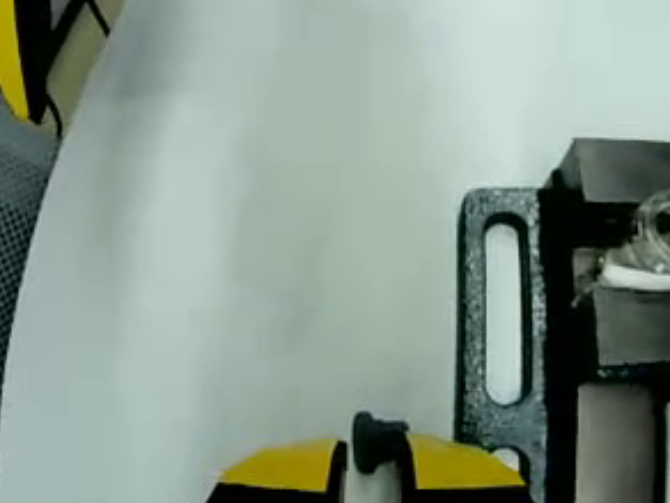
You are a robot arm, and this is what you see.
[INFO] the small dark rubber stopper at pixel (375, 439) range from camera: 0.130 metres
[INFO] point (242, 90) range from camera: 0.191 metres
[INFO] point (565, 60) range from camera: 0.170 metres
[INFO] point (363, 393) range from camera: 0.143 metres
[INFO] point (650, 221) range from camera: 0.094 metres
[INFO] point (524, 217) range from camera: 0.145 metres
